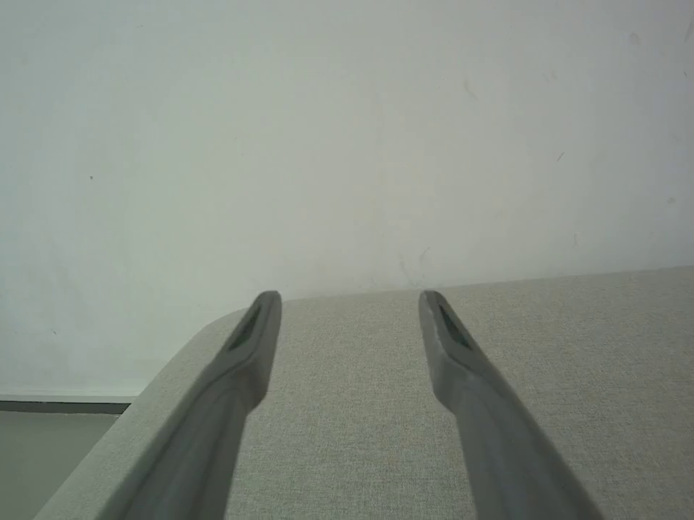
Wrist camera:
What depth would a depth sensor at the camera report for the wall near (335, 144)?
521 millimetres
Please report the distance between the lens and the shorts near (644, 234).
not in view
